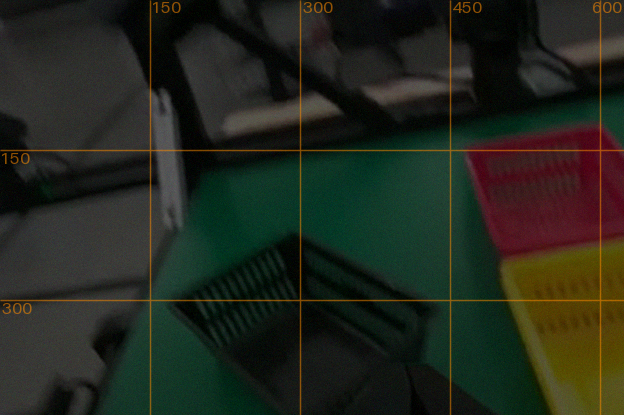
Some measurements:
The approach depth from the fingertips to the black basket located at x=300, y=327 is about 29.1 centimetres.
